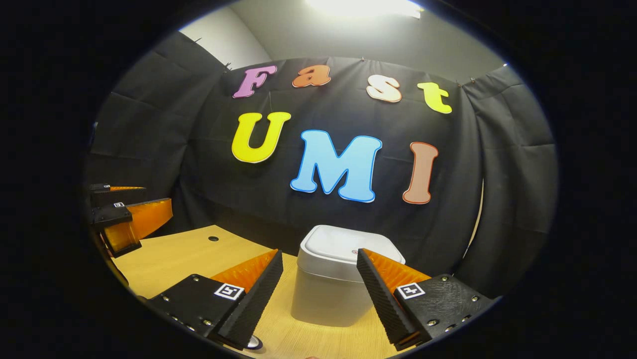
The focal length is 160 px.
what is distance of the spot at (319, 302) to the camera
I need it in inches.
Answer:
8.4 in.
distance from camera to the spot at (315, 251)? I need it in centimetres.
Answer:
23.4 cm.
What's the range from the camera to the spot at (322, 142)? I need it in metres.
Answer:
0.633 m.
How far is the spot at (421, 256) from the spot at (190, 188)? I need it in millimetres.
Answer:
1325 mm.
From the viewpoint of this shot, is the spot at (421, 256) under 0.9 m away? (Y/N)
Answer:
Y.
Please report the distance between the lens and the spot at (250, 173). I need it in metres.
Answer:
0.701 m.
